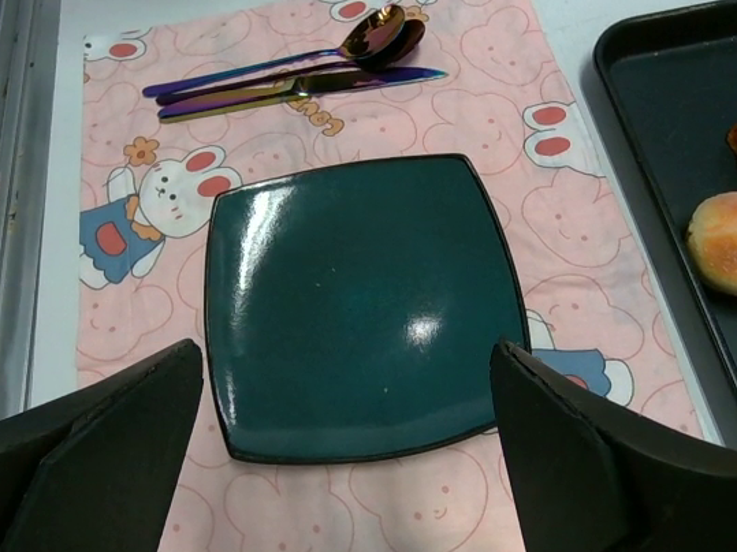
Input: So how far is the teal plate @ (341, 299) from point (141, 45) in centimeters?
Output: 29.0 cm
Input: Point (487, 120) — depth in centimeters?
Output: 38.4 cm
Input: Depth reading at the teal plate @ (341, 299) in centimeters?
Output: 32.2 cm
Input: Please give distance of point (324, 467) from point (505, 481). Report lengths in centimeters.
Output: 10.1 cm
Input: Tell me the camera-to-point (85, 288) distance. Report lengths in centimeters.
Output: 35.7 cm
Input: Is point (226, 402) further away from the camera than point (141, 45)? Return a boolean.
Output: false
